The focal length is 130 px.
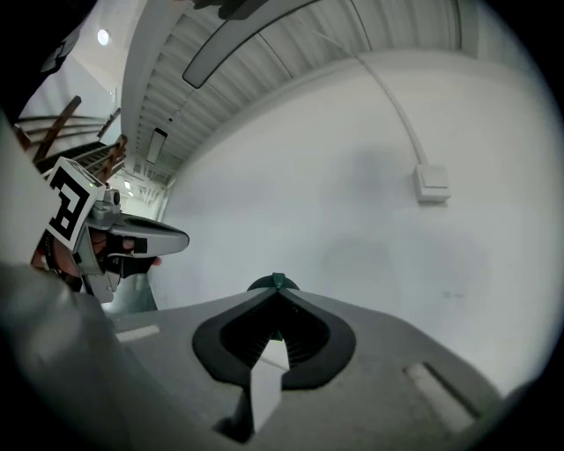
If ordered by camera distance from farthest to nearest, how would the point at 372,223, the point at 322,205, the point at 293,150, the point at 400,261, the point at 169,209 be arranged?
the point at 169,209
the point at 293,150
the point at 322,205
the point at 372,223
the point at 400,261

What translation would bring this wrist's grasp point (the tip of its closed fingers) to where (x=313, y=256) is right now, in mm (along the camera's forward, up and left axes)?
(261, -47, -103)

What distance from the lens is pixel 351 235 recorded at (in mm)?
325

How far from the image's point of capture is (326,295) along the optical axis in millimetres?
316

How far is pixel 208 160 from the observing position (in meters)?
1.154

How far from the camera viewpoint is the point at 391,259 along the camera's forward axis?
0.256 meters

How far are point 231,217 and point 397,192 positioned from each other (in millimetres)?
663

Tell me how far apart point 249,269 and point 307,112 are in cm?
77.9

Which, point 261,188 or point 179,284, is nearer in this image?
point 261,188

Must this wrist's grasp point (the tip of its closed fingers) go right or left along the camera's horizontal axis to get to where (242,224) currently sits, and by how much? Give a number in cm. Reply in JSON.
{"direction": "left", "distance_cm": 15.6}

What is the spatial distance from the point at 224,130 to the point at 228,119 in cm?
25.7

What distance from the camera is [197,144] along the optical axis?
1.833 m

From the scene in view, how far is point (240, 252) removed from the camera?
0.539 meters

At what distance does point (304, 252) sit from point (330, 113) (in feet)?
1.961

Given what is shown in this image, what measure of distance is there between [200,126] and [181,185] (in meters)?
0.880

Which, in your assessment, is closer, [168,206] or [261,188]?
[261,188]

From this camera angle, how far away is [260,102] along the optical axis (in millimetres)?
937

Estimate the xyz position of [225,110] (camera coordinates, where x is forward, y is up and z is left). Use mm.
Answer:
(1236, 1321, 645)

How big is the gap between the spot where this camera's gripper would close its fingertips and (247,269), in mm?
425

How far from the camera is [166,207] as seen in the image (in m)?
1.916

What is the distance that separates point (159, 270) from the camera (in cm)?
133.6

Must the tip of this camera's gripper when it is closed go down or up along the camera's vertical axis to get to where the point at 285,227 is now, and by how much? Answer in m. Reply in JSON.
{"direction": "up", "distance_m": 0.034}

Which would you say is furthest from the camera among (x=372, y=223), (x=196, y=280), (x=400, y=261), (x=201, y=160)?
(x=201, y=160)

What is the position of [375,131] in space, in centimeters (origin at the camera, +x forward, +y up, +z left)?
(34.2, 30.8, -32.7)

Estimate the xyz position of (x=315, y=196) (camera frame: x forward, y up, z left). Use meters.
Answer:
(0.414, 0.081, -0.113)

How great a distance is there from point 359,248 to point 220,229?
2.072ft

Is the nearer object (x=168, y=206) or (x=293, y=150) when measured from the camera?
(x=293, y=150)
